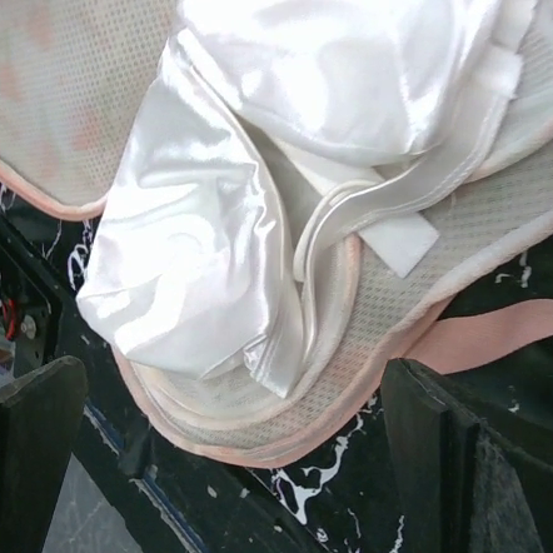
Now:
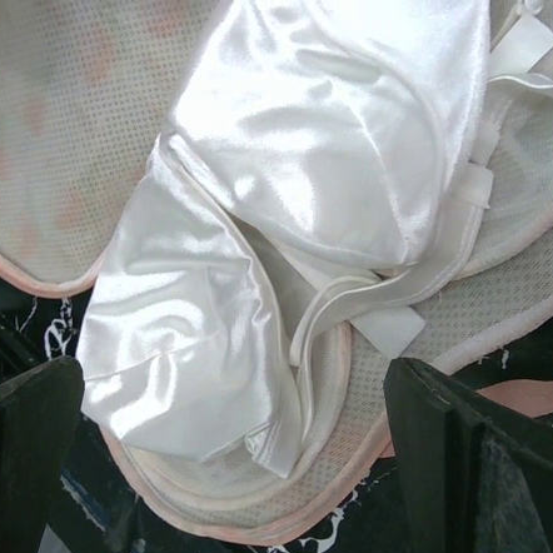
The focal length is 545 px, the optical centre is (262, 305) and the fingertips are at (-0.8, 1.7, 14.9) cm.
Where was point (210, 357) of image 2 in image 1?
[216, 272]
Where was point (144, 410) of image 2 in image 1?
[150, 327]
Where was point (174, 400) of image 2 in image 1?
[179, 319]
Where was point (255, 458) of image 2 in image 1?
[253, 374]
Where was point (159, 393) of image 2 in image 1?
[164, 310]
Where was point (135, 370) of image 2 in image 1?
[143, 287]
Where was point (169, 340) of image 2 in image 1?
[177, 258]
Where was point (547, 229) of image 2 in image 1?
out of view
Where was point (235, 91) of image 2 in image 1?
out of view
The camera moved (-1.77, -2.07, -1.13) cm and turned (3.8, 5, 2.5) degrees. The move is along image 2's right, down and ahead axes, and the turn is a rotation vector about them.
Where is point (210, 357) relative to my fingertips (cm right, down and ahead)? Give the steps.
Same point in image 1: (216, 272)
Lens distortion: small
Corrected for the turn = (216, 272) rotated by (-3.8, -5, -2.5) degrees = (167, 311)
Disparity in y = 311 - 357 = -46 px
Pixels from centre = 311 - 305 = 6 px
Depth = (focal length * move down - pixels from centre * move ahead) / disparity = (545 * (-2.07) - 6 * (-1.13)) / (-46) = (-1128.15 - (-6.78)) / (-46) = -1121.37 / (-46) = 24.4 cm
Right of the camera = (x - centre x) * depth / focal length = (210 - 262) * 24.4 / 545 = -2.3 cm
Down from the camera = (y - centre y) * depth / focal length = (357 - 305) * 24.4 / 545 = 2.3 cm
Offset = (right, down, depth) - fingertips = (-2.3, 2.3, 24.4) - (-0.8, 1.7, 14.9) = (-1.5, 0.6, 9.5) cm
If I closed now, would that point be between the fingertips? no
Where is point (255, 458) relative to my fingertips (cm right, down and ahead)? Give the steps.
Same point in image 1: (253, 374)
Lens distortion: small
Corrected for the turn = (253, 374) rotated by (-3.8, -5, -2.5) degrees = (209, 413)
Disparity in x = 209 - 255 = -46 px
Pixels from centre = 209 - 262 = -53 px
Depth = (focal length * move right - pixels from centre * move ahead) / disparity = (545 * (-1.77) - (-53) * (-1.13)) / (-46) = (-964.65 - 59.89) / (-46) = -1024.54 / (-46) = 22.3 cm
Right of the camera = (x - centre x) * depth / focal length = (255 - 262) * 22.3 / 545 = -0.3 cm
Down from the camera = (y - centre y) * depth / focal length = (458 - 305) * 22.3 / 545 = 6.3 cm
Offset = (right, down, depth) - fingertips = (-0.3, 6.3, 22.3) - (-0.8, 1.7, 14.9) = (0.5, 4.6, 7.4) cm
If I closed now, would that point be between the fingertips? no
